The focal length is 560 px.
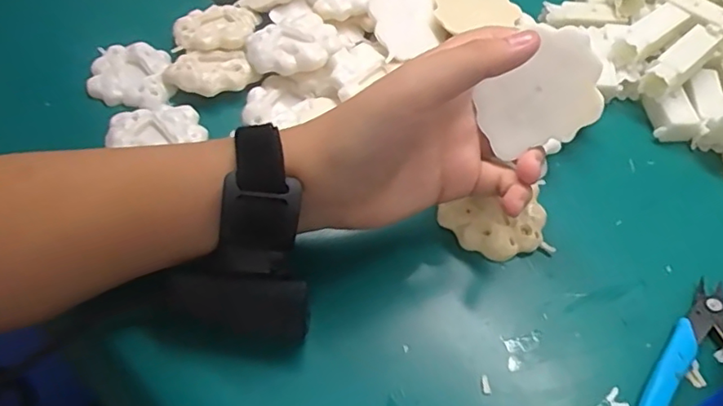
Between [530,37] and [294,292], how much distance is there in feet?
0.53

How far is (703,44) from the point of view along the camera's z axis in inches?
14.82

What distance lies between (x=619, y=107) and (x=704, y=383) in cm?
19.3

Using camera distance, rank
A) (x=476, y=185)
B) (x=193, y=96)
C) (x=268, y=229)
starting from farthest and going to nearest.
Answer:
(x=193, y=96), (x=476, y=185), (x=268, y=229)

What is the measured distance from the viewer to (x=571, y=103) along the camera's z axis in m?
0.28

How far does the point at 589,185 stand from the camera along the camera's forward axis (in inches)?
14.17

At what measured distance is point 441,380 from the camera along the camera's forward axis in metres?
0.29

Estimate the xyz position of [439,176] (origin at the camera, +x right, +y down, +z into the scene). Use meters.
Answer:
(0.041, -0.014, 0.295)

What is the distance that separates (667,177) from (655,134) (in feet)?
0.10

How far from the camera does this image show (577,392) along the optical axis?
28.5 centimetres

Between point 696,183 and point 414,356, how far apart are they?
0.22 metres

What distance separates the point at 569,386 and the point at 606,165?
152 millimetres

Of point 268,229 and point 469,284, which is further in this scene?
point 469,284

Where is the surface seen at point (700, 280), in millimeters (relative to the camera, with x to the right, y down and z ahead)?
(194, 44, 323)

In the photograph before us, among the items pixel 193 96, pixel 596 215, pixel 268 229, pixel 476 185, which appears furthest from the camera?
pixel 193 96

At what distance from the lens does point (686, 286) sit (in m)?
0.32

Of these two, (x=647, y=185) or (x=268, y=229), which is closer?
(x=268, y=229)

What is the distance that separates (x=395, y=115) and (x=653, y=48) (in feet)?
0.81

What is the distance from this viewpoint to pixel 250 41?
395 mm

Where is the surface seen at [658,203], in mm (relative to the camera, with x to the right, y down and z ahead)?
(187, 0, 354)

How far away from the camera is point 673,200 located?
0.36 m

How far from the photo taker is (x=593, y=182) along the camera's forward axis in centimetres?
36.1
